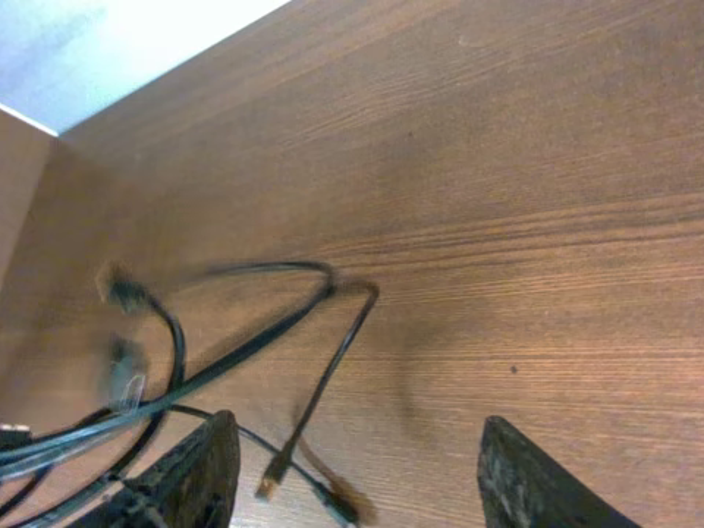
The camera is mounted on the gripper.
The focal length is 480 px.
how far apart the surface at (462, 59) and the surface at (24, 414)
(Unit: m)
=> About 0.738 m
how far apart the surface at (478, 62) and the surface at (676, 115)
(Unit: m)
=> About 0.173 m
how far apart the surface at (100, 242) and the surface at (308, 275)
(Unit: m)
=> About 0.439 m
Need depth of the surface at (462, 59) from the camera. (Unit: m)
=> About 0.432 m
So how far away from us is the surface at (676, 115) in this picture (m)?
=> About 0.307 m
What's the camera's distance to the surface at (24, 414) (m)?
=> About 0.681 m
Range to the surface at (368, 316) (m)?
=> About 0.396 m
